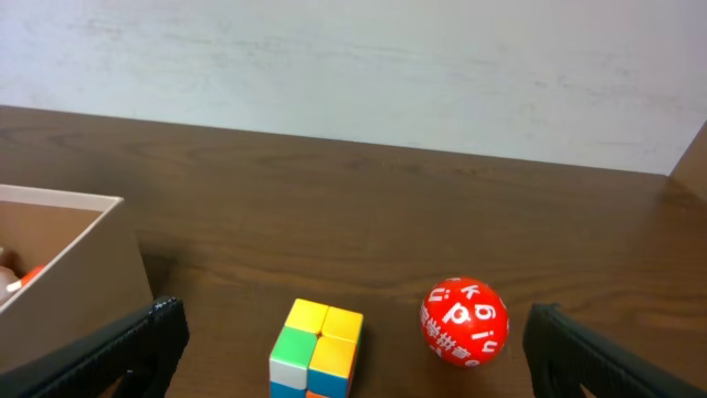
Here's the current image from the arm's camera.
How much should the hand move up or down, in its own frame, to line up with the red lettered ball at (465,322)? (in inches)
Down by 4.2 in

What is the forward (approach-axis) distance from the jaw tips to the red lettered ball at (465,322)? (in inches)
About 4.5 in

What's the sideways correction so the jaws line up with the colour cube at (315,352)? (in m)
Left by 0.021 m

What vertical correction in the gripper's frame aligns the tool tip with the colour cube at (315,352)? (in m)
Down by 0.104 m

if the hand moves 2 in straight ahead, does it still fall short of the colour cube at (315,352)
Yes

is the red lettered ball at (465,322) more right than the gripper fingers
Yes

